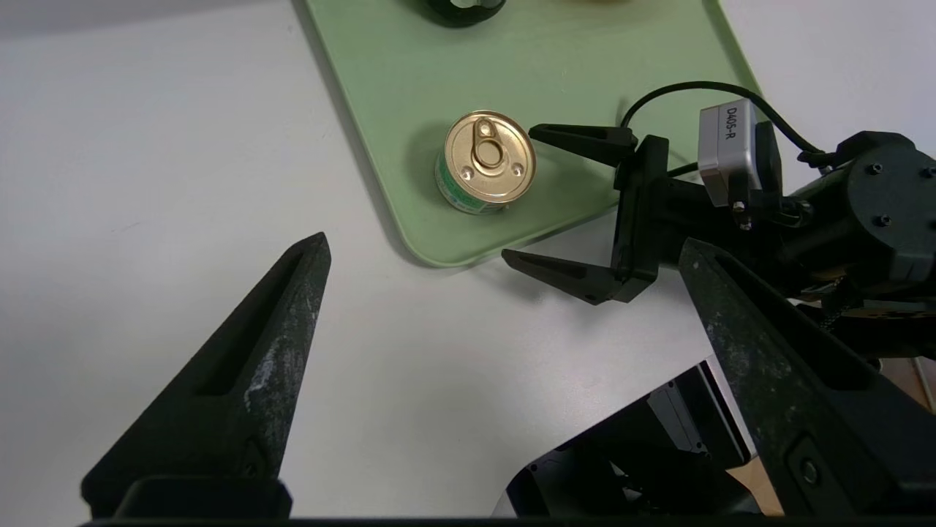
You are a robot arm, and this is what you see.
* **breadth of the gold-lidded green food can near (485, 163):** 63 mm
